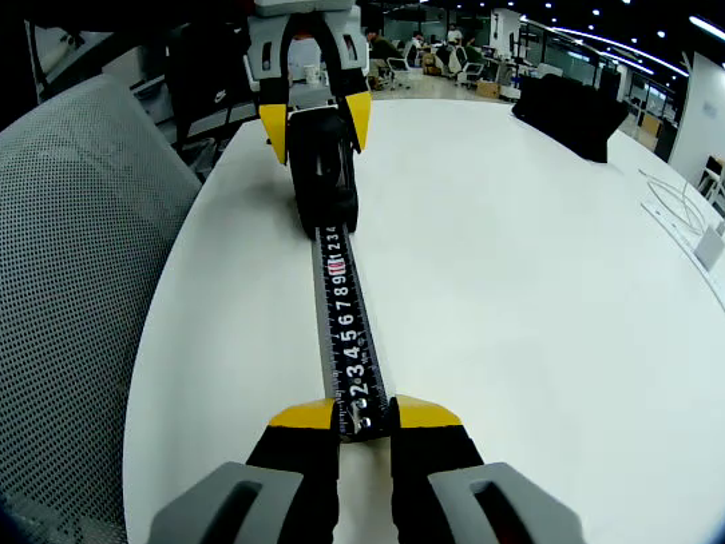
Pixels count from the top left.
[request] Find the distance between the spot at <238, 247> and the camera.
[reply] About 212 millimetres.
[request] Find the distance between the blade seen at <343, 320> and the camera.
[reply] About 151 millimetres.
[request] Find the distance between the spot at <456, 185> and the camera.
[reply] About 262 millimetres.
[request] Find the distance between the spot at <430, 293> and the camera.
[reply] About 172 millimetres.
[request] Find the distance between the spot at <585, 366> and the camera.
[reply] About 125 millimetres.
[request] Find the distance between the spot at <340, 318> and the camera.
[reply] About 152 millimetres.
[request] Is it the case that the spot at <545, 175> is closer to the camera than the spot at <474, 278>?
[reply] No.
